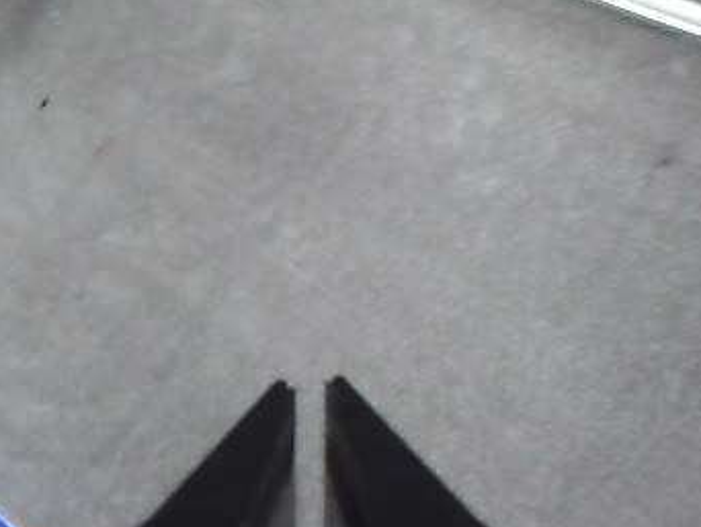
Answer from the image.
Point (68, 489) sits 370 mm from the camera.
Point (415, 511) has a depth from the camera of 88 mm.
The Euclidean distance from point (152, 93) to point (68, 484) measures 176 mm.
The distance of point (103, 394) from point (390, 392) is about 119 mm.
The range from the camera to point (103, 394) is 380 mm.
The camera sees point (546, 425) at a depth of 339 mm.
